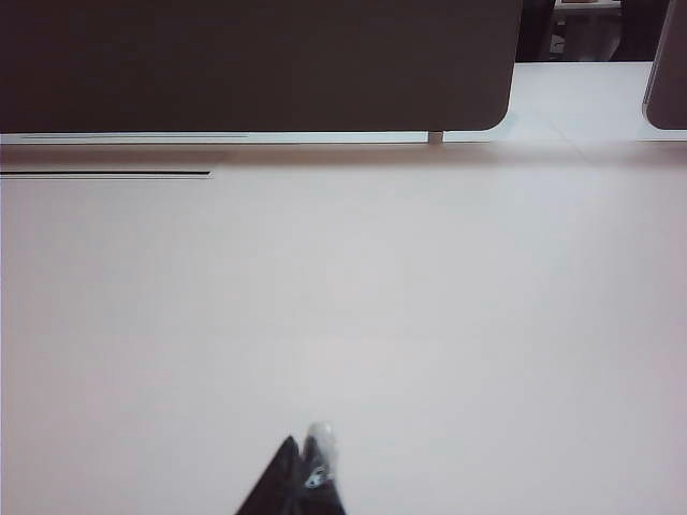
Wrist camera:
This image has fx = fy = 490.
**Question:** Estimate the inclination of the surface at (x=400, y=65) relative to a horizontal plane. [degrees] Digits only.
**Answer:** 86

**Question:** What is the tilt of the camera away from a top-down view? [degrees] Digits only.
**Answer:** 60

